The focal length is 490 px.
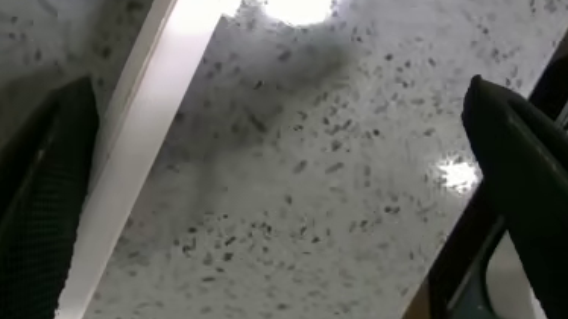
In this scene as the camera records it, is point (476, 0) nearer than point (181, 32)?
No

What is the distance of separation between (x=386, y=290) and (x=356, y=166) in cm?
6.1

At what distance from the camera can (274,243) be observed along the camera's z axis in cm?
17.4

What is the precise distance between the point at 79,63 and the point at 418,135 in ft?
0.381

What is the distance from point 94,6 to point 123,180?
4.6 centimetres

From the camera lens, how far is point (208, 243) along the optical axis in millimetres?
164

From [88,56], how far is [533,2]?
149 mm

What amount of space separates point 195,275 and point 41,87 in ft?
0.263

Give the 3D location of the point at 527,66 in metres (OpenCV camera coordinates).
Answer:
(0.088, -0.034, 0.183)

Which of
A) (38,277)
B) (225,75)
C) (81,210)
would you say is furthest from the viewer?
(225,75)

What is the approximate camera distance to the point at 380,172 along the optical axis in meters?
0.179

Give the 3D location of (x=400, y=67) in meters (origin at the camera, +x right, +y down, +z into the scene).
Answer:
(0.038, -0.030, 0.163)

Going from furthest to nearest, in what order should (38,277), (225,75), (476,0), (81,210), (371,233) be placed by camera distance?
(371,233) > (476,0) > (225,75) > (81,210) > (38,277)

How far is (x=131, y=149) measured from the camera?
0.107 metres

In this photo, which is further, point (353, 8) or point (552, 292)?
point (353, 8)

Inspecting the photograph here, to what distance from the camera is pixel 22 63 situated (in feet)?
0.389

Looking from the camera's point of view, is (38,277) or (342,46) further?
(342,46)

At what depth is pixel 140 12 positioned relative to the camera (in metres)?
0.124

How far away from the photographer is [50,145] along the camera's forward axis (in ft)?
0.291

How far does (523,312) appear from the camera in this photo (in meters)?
0.306

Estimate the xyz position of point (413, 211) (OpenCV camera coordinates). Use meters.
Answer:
(0.049, 0.019, 0.193)

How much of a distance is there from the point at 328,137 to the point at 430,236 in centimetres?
6.8

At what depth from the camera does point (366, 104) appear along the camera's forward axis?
16.4 cm
